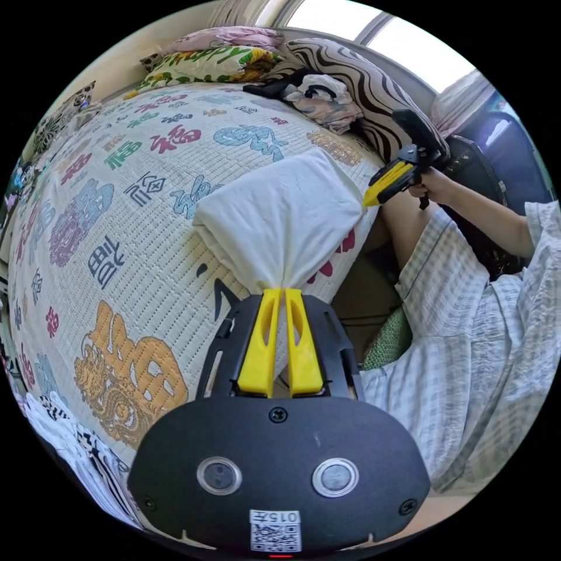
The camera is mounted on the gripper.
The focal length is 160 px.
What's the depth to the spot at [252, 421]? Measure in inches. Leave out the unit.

1.7

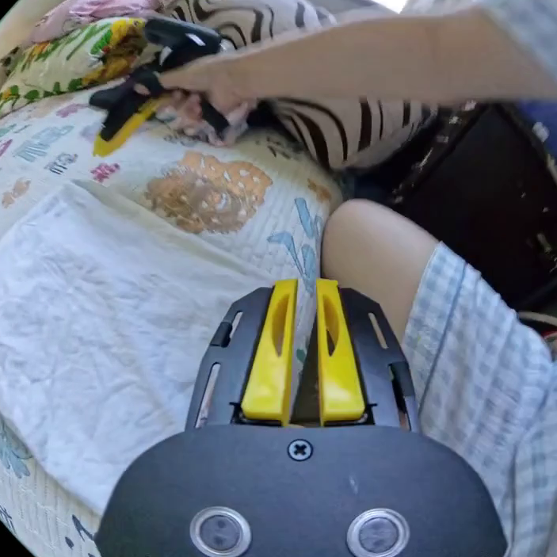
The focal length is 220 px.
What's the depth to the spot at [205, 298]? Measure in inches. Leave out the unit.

8.7

